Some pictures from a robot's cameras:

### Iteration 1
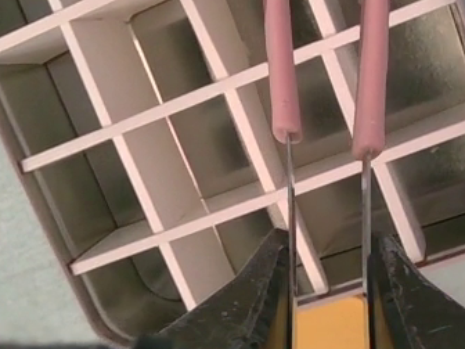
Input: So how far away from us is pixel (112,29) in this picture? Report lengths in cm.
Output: 26.3
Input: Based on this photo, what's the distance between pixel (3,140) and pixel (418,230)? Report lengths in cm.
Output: 16.6
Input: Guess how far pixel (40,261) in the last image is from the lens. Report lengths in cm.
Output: 32.7
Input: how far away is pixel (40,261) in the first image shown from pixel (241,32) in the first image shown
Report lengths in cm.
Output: 16.0

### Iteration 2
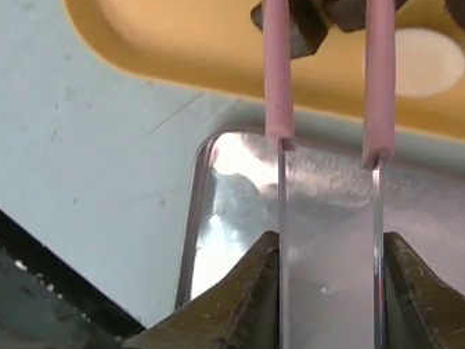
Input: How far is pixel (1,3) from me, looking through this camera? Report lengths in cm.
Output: 27.0
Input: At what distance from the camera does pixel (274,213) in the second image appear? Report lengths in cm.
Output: 29.0

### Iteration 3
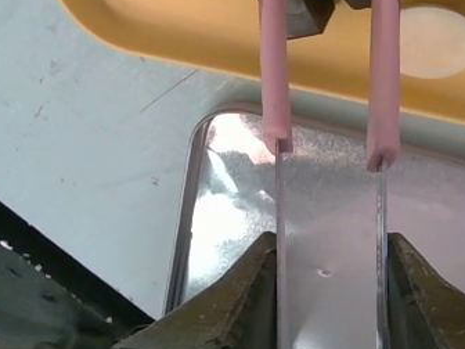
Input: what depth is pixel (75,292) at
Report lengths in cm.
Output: 34.0
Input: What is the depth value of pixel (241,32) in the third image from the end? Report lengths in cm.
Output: 26.1
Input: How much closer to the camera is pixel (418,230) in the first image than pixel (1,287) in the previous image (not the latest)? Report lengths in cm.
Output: 12.2
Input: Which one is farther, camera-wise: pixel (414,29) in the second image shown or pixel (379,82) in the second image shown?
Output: pixel (414,29) in the second image shown
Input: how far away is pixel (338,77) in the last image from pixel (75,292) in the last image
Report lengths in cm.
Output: 19.4
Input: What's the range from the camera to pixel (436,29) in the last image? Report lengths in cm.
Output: 20.4
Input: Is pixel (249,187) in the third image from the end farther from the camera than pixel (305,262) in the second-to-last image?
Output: No
